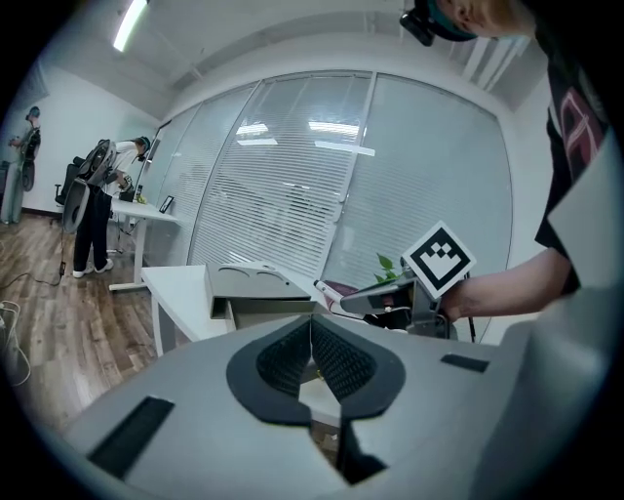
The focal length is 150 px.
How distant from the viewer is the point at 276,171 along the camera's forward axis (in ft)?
2.754

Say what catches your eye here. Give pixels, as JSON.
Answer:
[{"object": "marker", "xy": [327, 290]}]

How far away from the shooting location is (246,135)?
0.934 metres

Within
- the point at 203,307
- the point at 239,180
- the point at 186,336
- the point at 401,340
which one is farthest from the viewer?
the point at 239,180

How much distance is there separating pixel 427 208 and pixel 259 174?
99.6 centimetres

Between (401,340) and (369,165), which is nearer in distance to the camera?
(401,340)

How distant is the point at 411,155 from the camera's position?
640 mm

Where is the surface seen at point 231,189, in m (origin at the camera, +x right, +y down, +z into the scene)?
(-0.562, -0.407, 0.931)

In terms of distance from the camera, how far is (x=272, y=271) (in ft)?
1.578

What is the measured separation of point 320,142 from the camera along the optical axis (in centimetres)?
77.5

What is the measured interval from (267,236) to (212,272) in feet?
1.806

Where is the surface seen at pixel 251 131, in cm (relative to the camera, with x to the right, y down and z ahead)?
(-46.7, -90.5, 92.5)

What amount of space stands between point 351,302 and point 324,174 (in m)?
0.737

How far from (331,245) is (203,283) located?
56.9 centimetres

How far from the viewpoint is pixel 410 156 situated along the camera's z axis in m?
0.641

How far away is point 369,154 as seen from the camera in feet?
2.306

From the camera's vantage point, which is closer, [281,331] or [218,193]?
[281,331]

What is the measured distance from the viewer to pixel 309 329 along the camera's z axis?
10.1 cm
